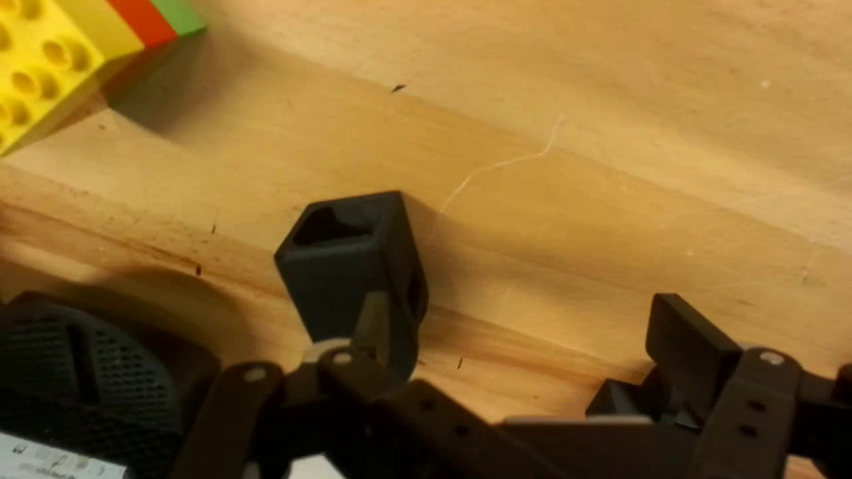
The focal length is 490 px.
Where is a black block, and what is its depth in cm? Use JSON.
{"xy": [347, 257], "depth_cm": 17.8}
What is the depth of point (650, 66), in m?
0.17
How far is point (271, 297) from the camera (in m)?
0.26
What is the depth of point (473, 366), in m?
0.27
